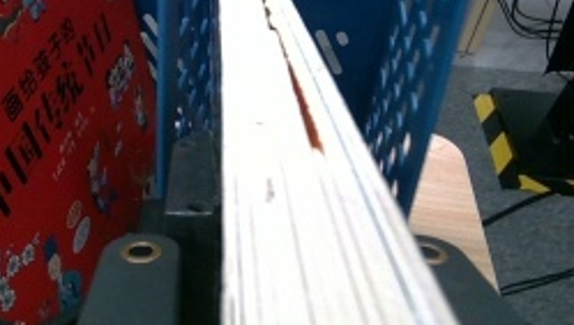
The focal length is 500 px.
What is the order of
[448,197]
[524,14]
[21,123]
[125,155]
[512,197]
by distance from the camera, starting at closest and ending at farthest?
[21,123] < [125,155] < [448,197] < [512,197] < [524,14]

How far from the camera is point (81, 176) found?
0.652ft

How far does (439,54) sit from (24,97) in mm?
131

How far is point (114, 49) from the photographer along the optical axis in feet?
0.730

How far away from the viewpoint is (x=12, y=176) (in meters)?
0.151

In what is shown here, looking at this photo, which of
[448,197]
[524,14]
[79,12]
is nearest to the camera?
[79,12]

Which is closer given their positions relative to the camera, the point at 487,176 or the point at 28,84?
the point at 28,84

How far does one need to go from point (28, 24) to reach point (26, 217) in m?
0.066

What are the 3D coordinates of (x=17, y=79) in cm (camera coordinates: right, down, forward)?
(-8.7, -2.7, 15.0)

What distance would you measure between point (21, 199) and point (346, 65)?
0.592ft

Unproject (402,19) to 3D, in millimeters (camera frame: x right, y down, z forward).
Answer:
(47, -59, 214)

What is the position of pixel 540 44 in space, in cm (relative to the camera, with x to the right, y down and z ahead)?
(75.1, -35.6, 161.9)

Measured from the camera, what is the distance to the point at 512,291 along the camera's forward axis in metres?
1.041

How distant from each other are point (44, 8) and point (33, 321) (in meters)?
0.112

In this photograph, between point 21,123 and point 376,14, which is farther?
point 376,14

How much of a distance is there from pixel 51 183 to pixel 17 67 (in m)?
0.046

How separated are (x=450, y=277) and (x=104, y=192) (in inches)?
7.08

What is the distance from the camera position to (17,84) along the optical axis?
15.0 centimetres

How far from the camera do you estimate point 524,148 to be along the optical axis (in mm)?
1263

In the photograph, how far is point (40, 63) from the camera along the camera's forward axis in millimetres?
163

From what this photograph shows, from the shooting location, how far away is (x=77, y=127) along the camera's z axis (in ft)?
0.630

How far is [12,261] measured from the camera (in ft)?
0.507

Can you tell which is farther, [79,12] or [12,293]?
[79,12]
